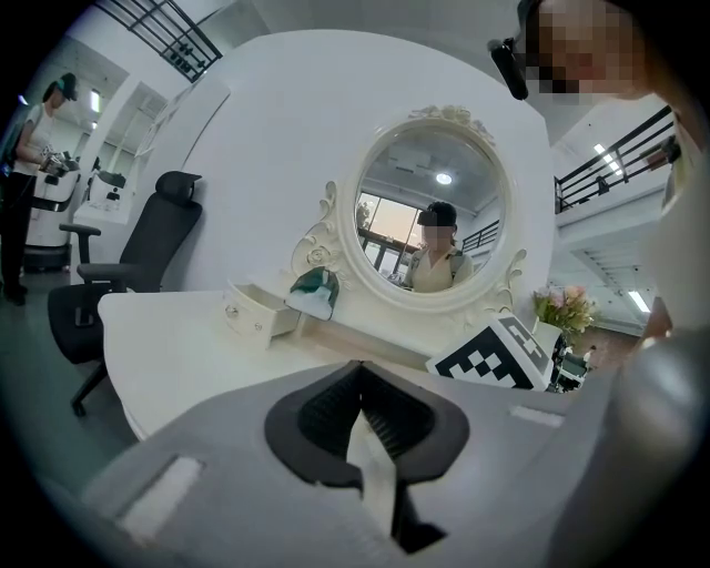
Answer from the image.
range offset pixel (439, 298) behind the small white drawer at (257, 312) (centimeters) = 12.9
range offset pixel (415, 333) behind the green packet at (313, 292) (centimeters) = 13.7
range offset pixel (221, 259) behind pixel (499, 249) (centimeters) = 18.3
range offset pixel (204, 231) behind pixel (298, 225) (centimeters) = 10.7
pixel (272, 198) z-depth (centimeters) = 51.5
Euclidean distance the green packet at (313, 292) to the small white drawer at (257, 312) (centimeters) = 10.8
